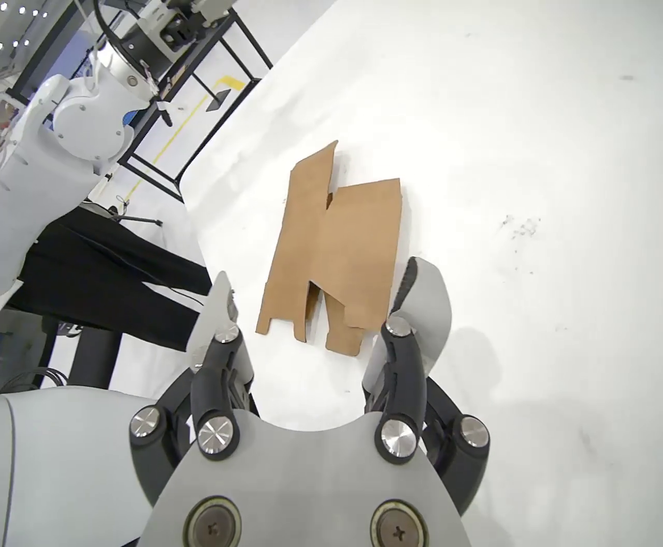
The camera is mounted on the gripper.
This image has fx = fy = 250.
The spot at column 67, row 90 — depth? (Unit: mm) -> 230 mm
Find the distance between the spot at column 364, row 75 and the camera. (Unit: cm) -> 35.8 cm
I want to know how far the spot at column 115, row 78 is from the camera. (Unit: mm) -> 228 mm
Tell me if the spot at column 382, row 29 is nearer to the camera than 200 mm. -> Nope
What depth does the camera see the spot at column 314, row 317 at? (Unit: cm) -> 25.4 cm
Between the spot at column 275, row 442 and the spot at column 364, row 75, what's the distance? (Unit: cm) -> 45.2 cm
